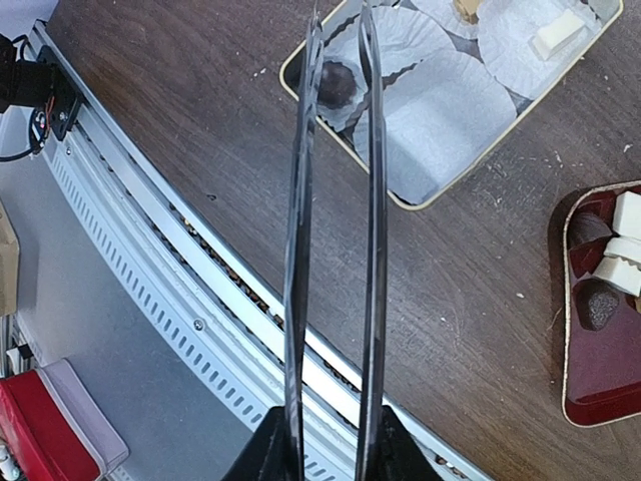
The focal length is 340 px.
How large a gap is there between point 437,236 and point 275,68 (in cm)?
16.9

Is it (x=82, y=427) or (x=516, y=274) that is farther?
(x=82, y=427)

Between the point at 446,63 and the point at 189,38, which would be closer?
the point at 446,63

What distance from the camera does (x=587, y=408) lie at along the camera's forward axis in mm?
177

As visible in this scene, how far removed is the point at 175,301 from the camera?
0.288 m

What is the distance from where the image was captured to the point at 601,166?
0.550 ft

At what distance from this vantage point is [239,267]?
0.263m

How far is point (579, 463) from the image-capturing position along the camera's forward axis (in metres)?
0.186

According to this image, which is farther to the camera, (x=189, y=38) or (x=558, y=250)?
(x=189, y=38)

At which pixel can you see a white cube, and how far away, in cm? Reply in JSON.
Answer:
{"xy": [556, 35], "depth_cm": 14.7}

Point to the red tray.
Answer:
(601, 411)

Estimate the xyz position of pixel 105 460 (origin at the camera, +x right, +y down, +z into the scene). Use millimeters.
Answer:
(-302, 306, 329)

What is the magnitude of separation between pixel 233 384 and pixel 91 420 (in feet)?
0.956

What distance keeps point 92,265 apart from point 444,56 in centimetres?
40.1

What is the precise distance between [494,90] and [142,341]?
0.384 meters

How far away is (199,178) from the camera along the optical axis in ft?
0.875

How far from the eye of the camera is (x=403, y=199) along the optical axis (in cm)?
20.7

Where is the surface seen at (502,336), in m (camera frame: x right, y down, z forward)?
(0.120, 0.067, 0.204)

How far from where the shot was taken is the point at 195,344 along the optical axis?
0.287 metres

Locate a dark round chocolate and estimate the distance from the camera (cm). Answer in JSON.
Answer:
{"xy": [336, 82], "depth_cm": 19.6}
